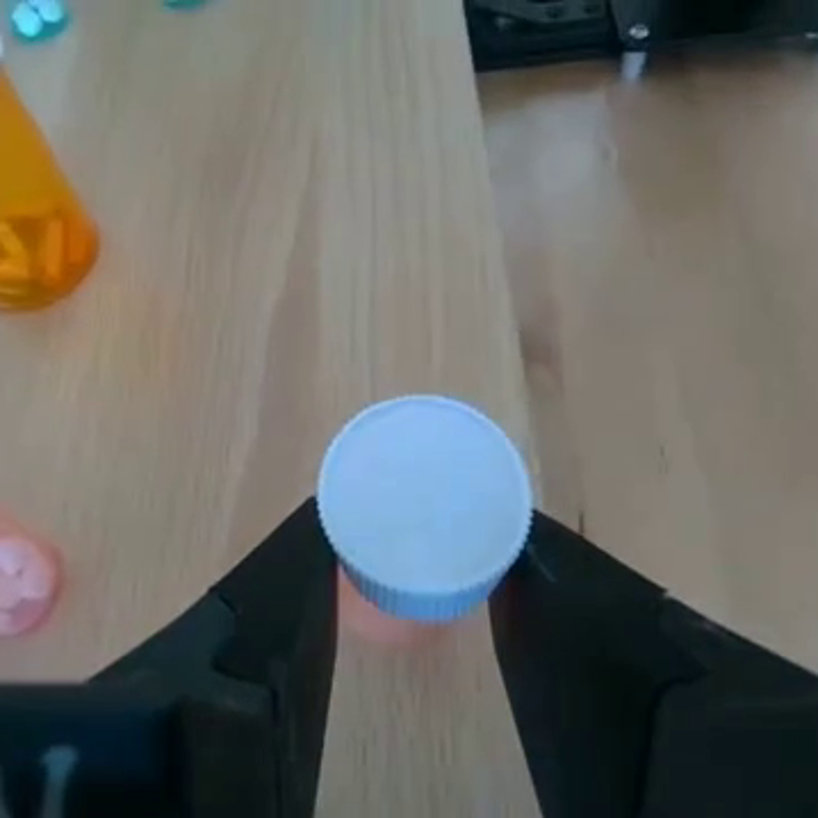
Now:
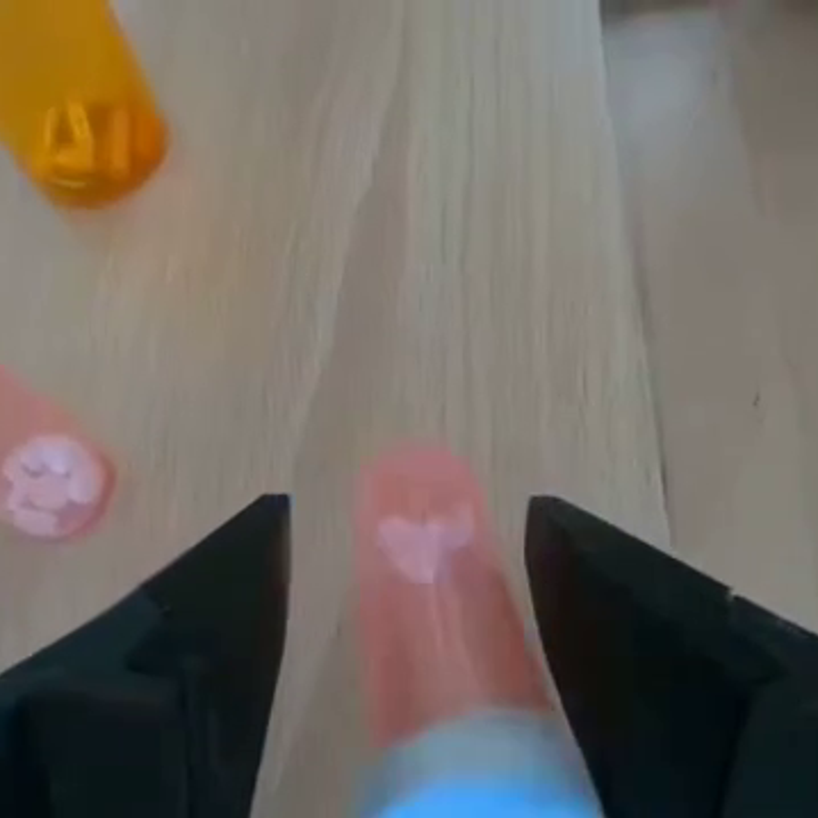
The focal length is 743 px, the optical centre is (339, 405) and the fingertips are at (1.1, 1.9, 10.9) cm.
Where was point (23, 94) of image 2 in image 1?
out of view
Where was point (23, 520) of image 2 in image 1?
out of view
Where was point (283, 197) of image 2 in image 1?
[207, 295]
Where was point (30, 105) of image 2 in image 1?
out of view
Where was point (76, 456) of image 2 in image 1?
[26, 556]
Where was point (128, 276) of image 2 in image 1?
[66, 376]
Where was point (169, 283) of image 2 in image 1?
[105, 381]
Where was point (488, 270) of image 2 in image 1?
[394, 364]
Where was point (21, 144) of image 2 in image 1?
out of view
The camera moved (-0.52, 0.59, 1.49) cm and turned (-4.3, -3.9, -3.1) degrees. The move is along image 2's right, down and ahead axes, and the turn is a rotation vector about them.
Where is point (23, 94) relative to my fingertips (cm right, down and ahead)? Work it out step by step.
In image 1: out of view, so can't triangulate
Depth by eye ≈ 15.7 cm
Right of the camera = (x - centre x) * depth / focal length = (23 - 339) * 15.7 / 743 = -6.7 cm
Down from the camera = (y - centre y) * depth / focal length = (94 - 405) * 15.7 / 743 = -6.6 cm
Offset = (right, down, depth) - fingertips = (-6.7, -6.6, 15.7) - (1.1, 1.9, 10.9) = (-7.8, -8.5, 4.8) cm
Between the fingers? no
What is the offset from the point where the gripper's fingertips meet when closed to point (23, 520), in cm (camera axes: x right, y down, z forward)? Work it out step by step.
In image 1: out of view, so can't triangulate
Depth by eye ≈ 13.7 cm
Right of the camera = (x - centre x) * depth / focal length = (23 - 339) * 13.7 / 743 = -5.8 cm
Down from the camera = (y - centre y) * depth / focal length = (520 - 405) * 13.7 / 743 = 2.1 cm
Offset = (right, down, depth) - fingertips = (-5.8, 2.1, 13.7) - (1.1, 1.9, 10.9) = (-6.9, 0.2, 2.8) cm
Between the fingers? no
